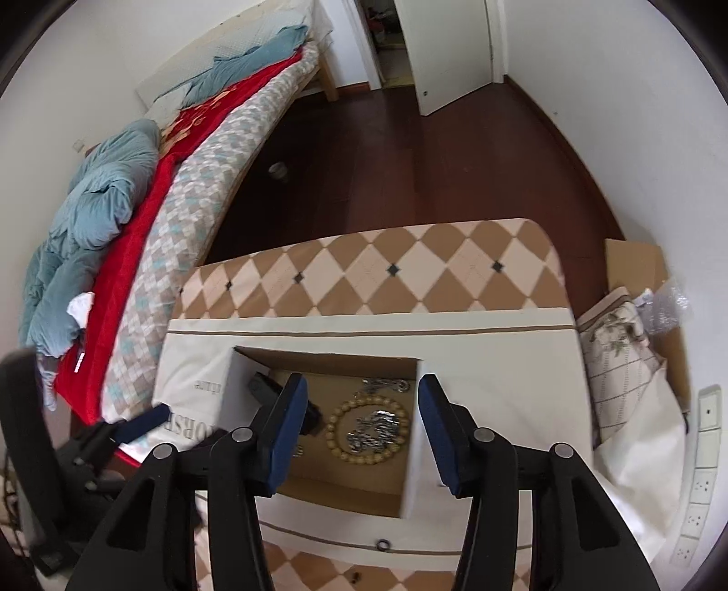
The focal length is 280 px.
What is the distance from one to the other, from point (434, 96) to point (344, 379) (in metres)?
1.534

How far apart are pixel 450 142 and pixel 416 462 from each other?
1301mm

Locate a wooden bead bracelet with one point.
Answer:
[335,437]

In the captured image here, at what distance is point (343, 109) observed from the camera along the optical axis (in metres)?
1.471

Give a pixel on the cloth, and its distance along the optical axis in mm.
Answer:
(334, 522), 219 mm

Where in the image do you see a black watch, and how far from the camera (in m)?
(262, 387), 0.241 m

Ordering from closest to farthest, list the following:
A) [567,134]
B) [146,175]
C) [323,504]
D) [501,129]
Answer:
1. [323,504]
2. [146,175]
3. [567,134]
4. [501,129]

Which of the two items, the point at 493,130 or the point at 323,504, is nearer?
the point at 323,504

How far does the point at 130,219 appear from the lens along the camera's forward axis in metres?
0.532

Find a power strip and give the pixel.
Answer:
[703,478]

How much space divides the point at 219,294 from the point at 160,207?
395mm

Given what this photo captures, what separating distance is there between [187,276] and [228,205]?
0.298m

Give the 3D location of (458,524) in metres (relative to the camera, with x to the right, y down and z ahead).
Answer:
(0.089, 0.200, 0.191)

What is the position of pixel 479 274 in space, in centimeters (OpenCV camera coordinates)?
(13.1, -3.9, 29.3)

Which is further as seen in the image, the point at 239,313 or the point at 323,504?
the point at 239,313

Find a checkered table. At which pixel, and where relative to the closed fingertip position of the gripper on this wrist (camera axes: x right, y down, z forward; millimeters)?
[387, 268], offset (28, -83, 195)

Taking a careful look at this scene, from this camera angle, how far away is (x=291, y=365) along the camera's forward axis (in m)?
0.274

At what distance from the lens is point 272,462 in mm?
69

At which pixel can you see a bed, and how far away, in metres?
(159,205), 0.528 metres

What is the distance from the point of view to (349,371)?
0.866 feet

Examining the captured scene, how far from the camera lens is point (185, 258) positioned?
496 millimetres

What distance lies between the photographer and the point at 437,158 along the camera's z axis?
3.426 feet

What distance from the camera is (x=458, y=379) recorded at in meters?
0.253
